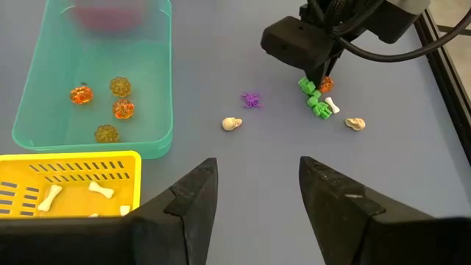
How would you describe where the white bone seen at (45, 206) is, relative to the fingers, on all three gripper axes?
0.189 m to the left, then 0.088 m down, then 0.088 m forward
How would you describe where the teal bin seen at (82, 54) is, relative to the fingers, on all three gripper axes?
0.206 m to the left, then 0.043 m up, then 0.226 m forward
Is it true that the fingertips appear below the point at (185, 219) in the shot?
no
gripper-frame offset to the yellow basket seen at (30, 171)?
0.190 m to the left, then 0.050 m down, then 0.087 m forward
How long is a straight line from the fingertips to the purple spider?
0.211 m
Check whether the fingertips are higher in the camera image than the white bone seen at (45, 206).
yes
